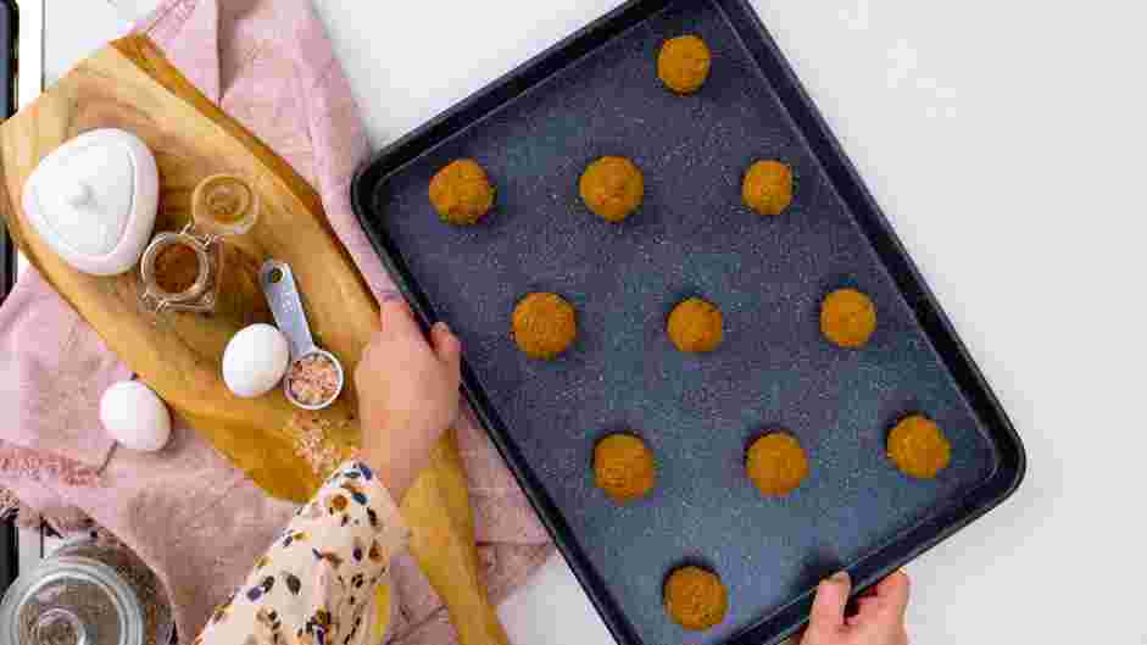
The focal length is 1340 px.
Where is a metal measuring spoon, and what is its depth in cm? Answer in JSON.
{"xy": [294, 324], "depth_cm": 96.6}
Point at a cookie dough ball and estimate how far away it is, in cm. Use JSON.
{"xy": [624, 467], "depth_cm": 93.9}
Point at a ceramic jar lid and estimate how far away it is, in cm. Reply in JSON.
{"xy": [95, 200], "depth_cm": 90.2}
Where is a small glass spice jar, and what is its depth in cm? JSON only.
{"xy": [198, 248], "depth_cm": 93.3}
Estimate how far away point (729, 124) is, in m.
0.97
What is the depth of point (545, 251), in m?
0.97
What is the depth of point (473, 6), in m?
0.98
